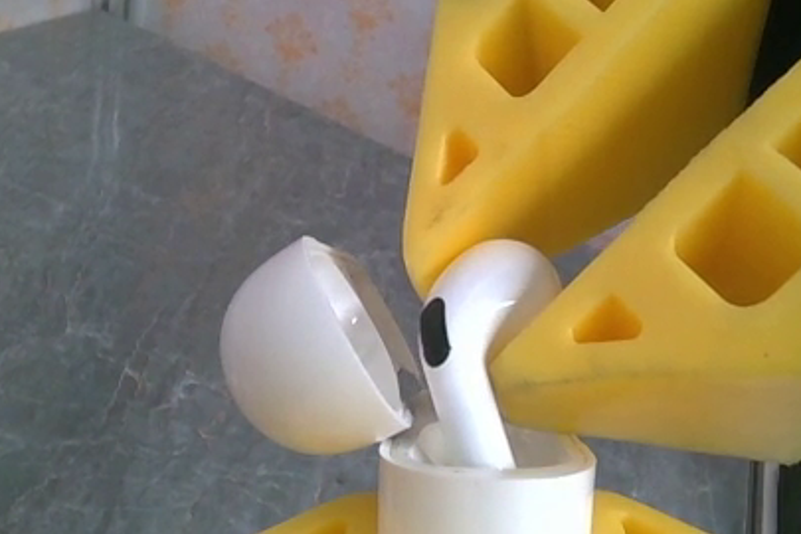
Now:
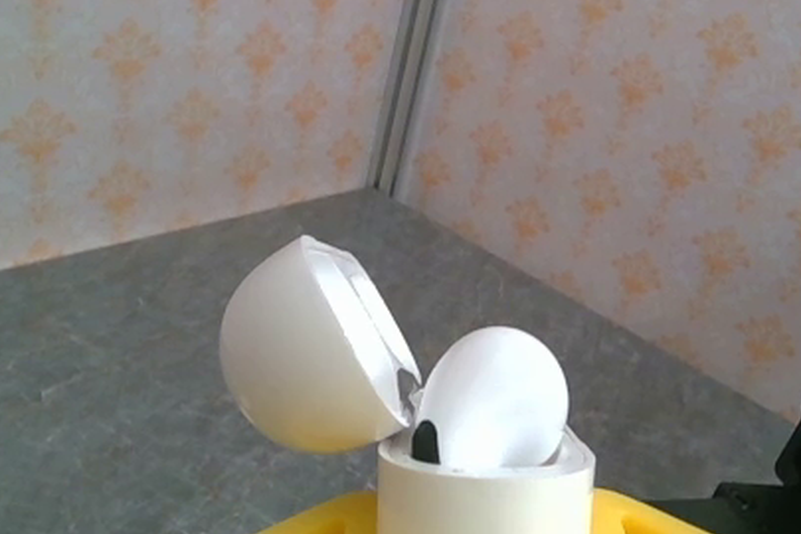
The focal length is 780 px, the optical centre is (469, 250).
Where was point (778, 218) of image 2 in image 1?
hidden
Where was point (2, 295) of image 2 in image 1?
out of view
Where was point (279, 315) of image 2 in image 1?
moved
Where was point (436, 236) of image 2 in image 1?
[185, 65]
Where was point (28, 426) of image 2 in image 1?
out of view
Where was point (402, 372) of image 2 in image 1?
on the gripper
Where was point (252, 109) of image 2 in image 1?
out of view
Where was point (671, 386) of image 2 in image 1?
hidden
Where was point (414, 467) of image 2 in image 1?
on the gripper
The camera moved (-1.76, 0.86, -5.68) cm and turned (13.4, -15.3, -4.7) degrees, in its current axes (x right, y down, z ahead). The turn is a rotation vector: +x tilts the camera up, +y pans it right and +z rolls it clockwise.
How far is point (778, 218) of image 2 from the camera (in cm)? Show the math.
In image 1: hidden, so can't triangulate
Depth by eye ≈ 72.0 cm
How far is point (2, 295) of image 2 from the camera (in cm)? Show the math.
In image 1: out of view, so can't triangulate
Depth by eye ≈ 57.3 cm
